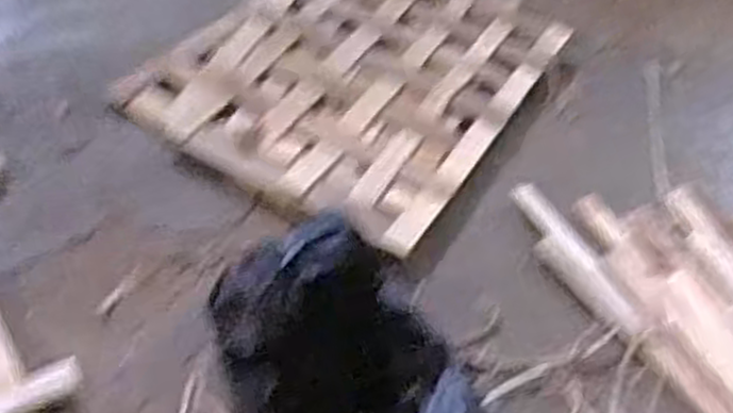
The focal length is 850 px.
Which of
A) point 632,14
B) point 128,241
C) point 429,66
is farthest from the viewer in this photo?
point 632,14

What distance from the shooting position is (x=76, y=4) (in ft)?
2.67

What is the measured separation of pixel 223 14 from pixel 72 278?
33.6cm

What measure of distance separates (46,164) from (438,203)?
12.27 inches

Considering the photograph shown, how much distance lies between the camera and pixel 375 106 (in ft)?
2.40

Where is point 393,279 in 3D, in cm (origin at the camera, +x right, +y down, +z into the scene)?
(1.9, 5.3, 62.4)

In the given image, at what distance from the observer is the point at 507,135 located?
74.4 centimetres

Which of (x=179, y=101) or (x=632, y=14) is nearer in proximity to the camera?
(x=179, y=101)

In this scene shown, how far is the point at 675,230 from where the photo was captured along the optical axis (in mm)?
686

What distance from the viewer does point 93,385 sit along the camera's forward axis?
540 millimetres

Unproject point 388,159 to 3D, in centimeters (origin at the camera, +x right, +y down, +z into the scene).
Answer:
(1.8, -3.9, 69.3)

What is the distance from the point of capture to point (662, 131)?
0.79m

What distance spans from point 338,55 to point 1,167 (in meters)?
0.31

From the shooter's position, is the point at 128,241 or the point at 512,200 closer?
the point at 128,241

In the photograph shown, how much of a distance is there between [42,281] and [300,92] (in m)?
0.27

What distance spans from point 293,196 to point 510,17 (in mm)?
340

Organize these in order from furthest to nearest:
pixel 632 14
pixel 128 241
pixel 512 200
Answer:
pixel 632 14
pixel 512 200
pixel 128 241

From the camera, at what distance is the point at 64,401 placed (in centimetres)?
53.1

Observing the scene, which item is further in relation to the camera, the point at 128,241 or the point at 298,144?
the point at 298,144

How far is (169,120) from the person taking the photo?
27.53 inches

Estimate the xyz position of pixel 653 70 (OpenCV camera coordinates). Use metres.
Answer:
(0.280, -0.133, 0.832)

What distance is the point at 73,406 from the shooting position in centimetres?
53.1

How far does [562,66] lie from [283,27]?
272 millimetres
